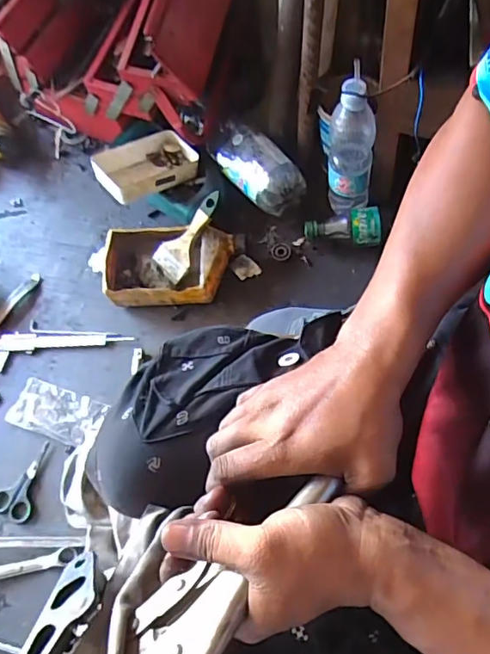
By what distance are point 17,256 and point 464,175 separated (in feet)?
2.593

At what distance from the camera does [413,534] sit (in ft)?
0.905

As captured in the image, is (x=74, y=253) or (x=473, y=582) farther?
(x=74, y=253)

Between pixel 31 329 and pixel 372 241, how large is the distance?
562 millimetres

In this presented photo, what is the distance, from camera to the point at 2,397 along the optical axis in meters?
0.828

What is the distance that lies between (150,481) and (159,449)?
0.084ft

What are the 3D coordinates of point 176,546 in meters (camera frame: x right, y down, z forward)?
(-0.036, 0.121, 0.278)

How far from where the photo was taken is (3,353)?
0.847 metres

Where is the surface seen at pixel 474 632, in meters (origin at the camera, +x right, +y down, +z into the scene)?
(0.120, 0.161, 0.242)

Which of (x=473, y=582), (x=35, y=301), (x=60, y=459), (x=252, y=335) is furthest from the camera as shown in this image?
(x=35, y=301)

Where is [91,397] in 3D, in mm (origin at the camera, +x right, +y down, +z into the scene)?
(-228, 111, 805)

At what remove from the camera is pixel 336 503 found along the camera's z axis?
0.288 m

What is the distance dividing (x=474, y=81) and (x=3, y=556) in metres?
0.793

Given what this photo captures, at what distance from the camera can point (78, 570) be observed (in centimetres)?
32.4

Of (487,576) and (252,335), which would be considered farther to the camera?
(252,335)

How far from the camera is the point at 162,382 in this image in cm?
42.3

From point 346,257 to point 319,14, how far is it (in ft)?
1.089

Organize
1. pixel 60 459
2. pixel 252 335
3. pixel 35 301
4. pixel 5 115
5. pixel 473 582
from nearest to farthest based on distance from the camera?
pixel 473 582
pixel 252 335
pixel 60 459
pixel 35 301
pixel 5 115

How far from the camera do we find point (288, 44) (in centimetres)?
74.6

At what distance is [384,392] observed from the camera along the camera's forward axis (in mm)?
302

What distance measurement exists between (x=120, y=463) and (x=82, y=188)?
698mm

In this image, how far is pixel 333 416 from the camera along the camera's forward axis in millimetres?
300

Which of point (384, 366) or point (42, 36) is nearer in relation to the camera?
point (384, 366)
